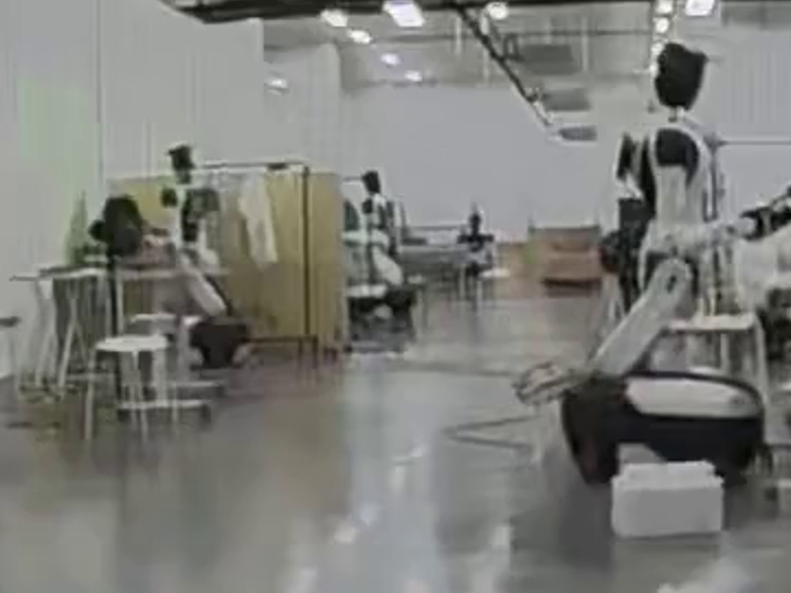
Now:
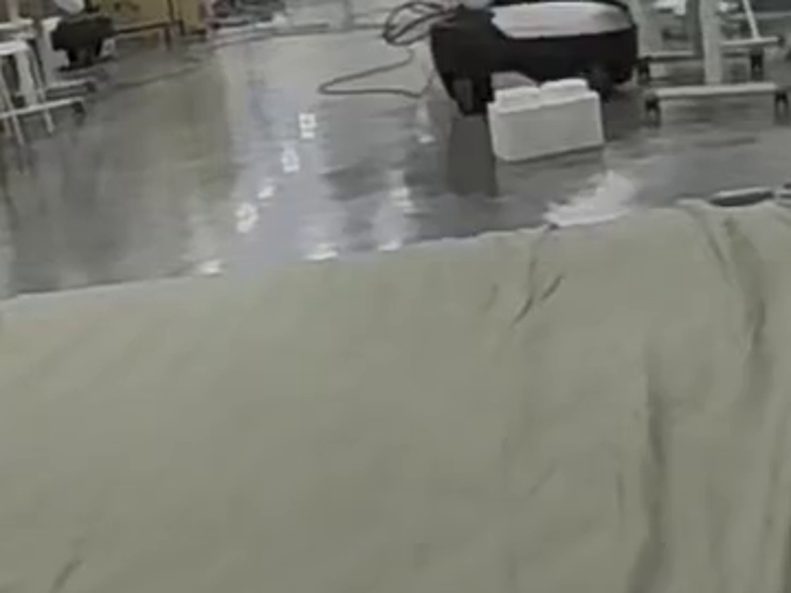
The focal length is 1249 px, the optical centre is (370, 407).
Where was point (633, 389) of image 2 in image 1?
out of view
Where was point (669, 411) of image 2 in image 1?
out of view
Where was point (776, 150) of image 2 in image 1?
out of view
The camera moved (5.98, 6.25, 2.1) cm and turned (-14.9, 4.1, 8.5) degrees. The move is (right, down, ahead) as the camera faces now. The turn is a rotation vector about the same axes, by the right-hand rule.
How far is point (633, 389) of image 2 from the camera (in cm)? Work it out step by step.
Match in image 1: out of view, so can't triangulate
Depth by eye ≈ 81.3 cm
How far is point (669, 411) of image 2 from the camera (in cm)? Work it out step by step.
Match in image 1: out of view, so can't triangulate
Depth by eye ≈ 77.6 cm
